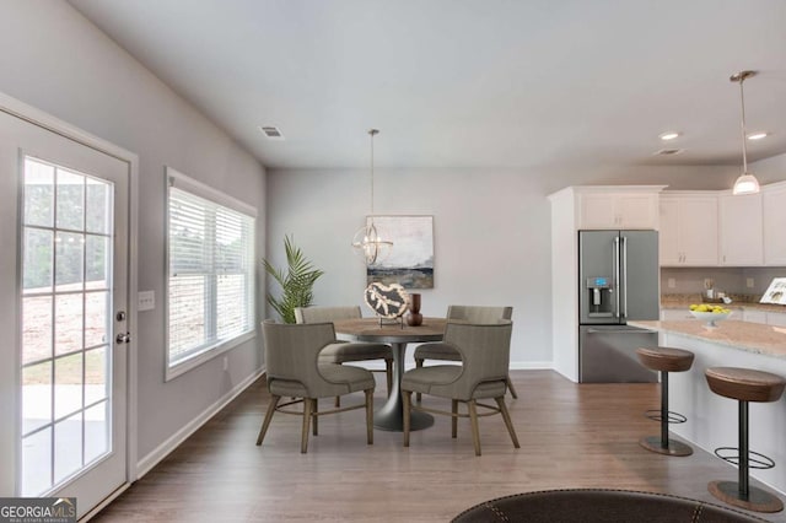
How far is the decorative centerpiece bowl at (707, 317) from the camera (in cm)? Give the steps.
Opposite edges: (690, 313), (730, 313)
Actual size: about 27.7 cm
Size in the image = 730 - 690 = 40 px
Focal length: about 440 px
Depth = focal length * actual size / size in the image = 440 * 27.7 / 40 = 304.7 cm
